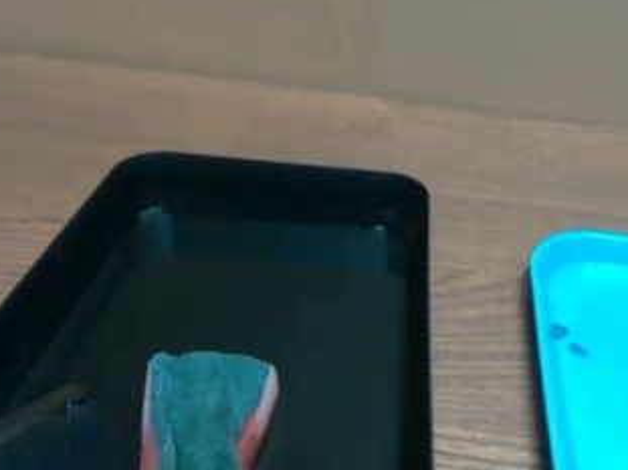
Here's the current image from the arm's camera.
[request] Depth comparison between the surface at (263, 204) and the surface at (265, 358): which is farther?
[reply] The surface at (263, 204)
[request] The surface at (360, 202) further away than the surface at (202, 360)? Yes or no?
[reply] Yes
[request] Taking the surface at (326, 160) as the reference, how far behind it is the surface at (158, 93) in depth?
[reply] 95 millimetres
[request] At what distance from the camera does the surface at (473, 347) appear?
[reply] 343 millimetres
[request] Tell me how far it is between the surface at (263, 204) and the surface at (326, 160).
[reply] 102 millimetres
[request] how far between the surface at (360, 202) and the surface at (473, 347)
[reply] 121 millimetres
